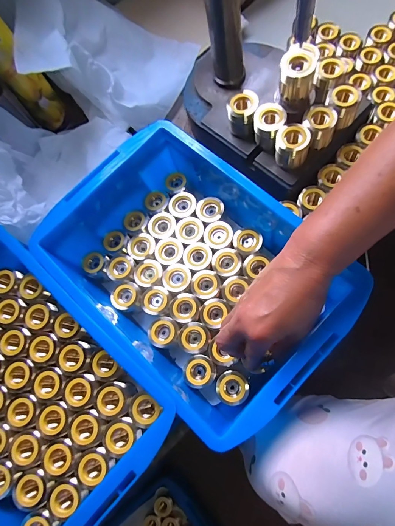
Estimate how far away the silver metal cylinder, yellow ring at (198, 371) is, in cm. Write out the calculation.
Edges: (200, 354), (200, 388)
True size ≈ 4.4 cm
Size in pixels = 388 - 354 = 34 px
Focal length ≈ 290 px
Depth = focal length * true size / size in pixels = 290 * 4.4 / 34 = 37.5 cm
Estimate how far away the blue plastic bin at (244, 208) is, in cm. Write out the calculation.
Edges: (92, 171), (303, 382)
True size ≈ 37.9 cm
Size in pixels = sqrt((303 - 92)^2 + (382 - 171)^2) = 298 px
Depth = focal length * true size / size in pixels = 290 * 37.9 / 298 = 36.9 cm
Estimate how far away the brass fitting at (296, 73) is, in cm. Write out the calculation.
Edges: (297, 43), (291, 101)
True size ≈ 7.0 cm
Size in pixels = sqrt((297 - 291)^2 + (101 - 43)^2) = 58 px
Depth = focal length * true size / size in pixels = 290 * 7.0 / 58 = 35.0 cm
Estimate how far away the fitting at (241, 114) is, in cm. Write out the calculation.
Edges: (246, 89), (238, 137)
True size ≈ 6.5 cm
Size in pixels = sqrt((246 - 238)^2 + (137 - 89)^2) = 49 px
Depth = focal length * true size / size in pixels = 290 * 6.5 / 49 = 38.5 cm
